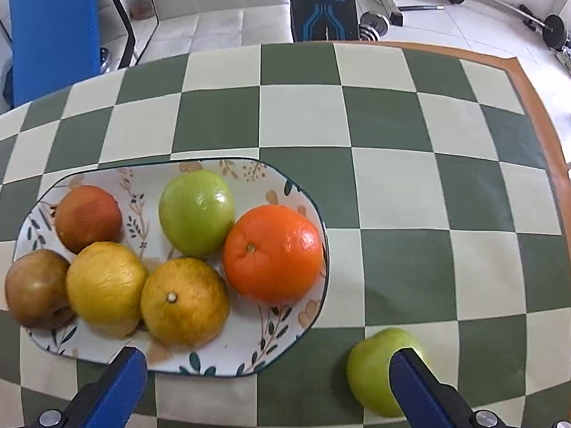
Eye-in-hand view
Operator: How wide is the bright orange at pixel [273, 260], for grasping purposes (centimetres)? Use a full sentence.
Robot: The bright orange at pixel [273, 260] is approximately 6.0 cm in width.
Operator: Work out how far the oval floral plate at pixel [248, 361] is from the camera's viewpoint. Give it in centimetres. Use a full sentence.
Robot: The camera sees the oval floral plate at pixel [248, 361] at a depth of 20.1 cm.
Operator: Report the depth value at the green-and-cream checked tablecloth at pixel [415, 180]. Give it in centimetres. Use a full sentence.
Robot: The camera sees the green-and-cream checked tablecloth at pixel [415, 180] at a depth of 24.4 cm.
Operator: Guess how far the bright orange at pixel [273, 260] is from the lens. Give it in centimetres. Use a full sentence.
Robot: In this image, the depth of the bright orange at pixel [273, 260] is roughly 18.0 cm.
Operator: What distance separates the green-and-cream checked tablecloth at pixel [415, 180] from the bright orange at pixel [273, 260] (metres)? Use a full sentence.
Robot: The straight-line distance between the green-and-cream checked tablecloth at pixel [415, 180] and the bright orange at pixel [273, 260] is 0.154 m.
